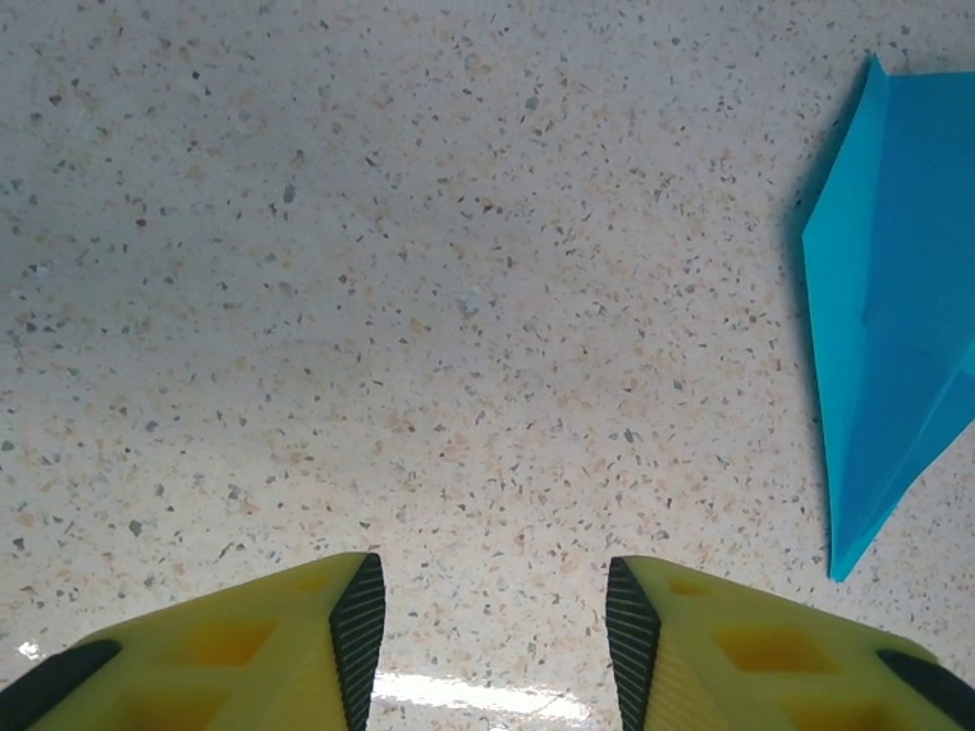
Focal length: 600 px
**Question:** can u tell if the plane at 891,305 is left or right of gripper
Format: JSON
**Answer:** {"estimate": "right"}

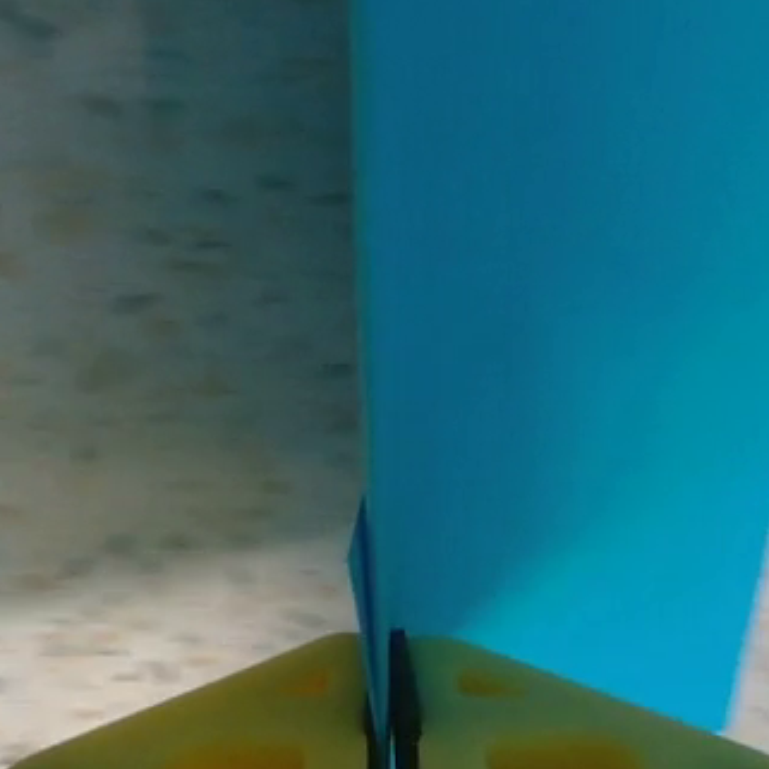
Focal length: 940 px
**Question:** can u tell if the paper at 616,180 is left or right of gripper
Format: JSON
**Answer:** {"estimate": "right"}

